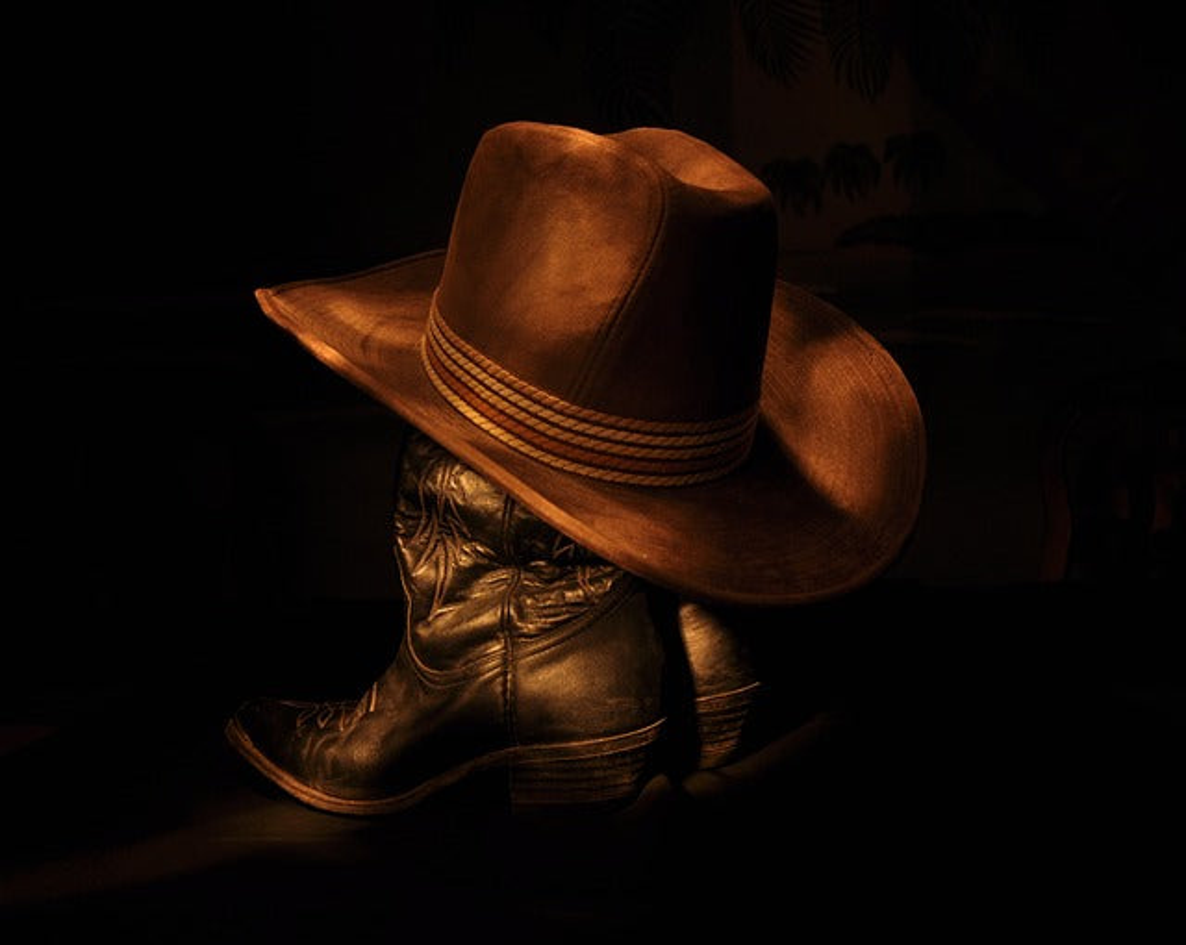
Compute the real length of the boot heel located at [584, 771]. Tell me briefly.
close to 82 mm

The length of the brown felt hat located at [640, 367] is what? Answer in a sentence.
That's around 373 mm.

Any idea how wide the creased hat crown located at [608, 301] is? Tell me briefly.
About 200 mm across.

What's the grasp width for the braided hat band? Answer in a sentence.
It's about 34 mm across.

